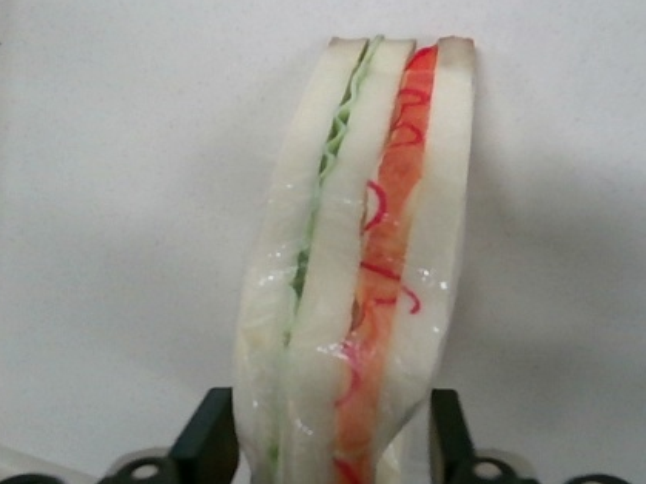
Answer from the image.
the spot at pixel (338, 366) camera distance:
0.131 m
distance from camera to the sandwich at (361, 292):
0.137 m
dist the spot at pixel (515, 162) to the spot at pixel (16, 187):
0.182 m
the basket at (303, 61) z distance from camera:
not in view
